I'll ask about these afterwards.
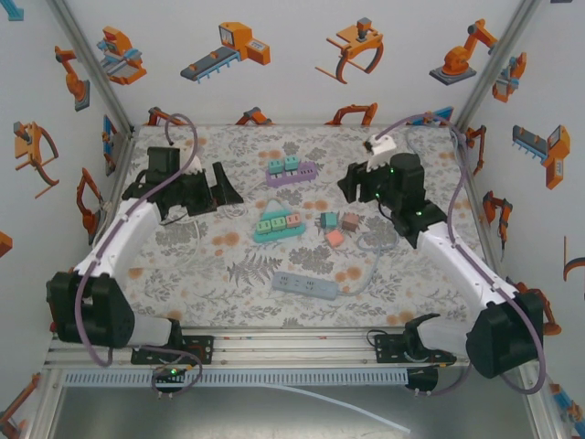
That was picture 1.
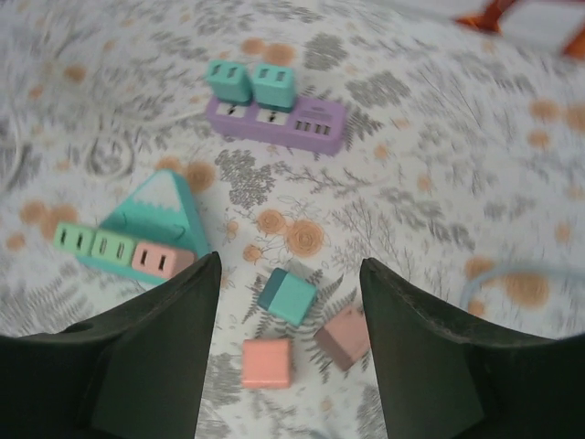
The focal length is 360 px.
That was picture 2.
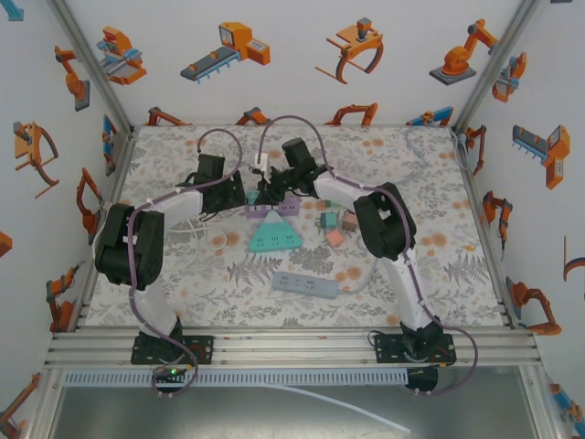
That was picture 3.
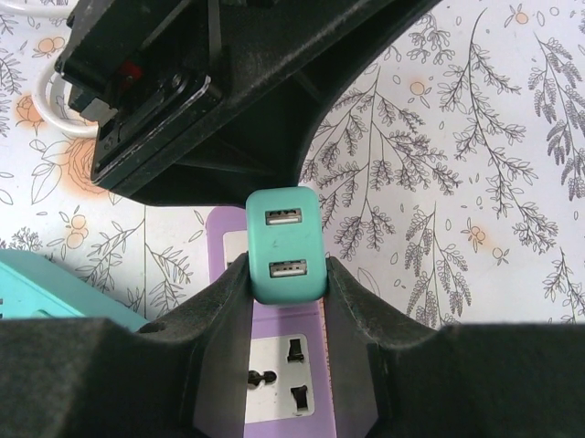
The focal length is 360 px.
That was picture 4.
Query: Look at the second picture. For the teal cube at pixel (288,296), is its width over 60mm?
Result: no
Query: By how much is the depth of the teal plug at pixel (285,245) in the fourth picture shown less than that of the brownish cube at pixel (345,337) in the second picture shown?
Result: 194mm
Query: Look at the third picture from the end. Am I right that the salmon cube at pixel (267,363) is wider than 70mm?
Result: no
